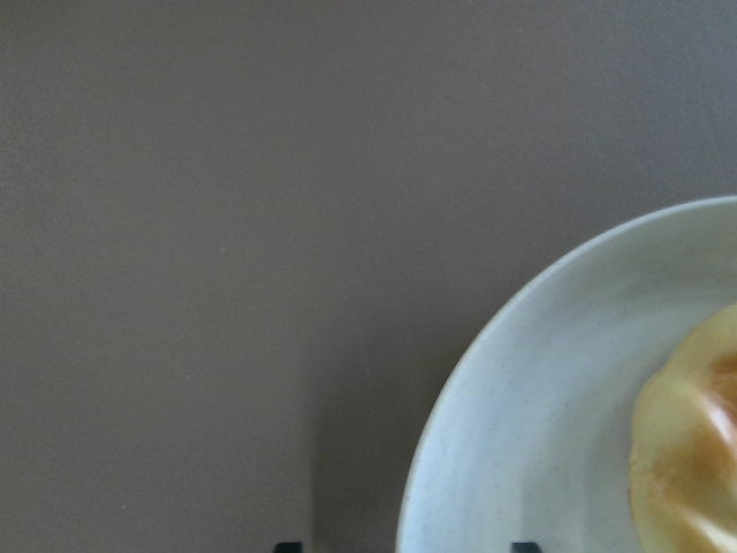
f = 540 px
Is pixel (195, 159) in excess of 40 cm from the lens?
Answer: No
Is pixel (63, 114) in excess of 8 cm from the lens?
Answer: Yes
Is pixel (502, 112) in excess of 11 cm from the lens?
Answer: Yes
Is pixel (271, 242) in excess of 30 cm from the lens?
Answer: No
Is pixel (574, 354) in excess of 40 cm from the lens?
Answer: No
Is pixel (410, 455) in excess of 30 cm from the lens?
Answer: No
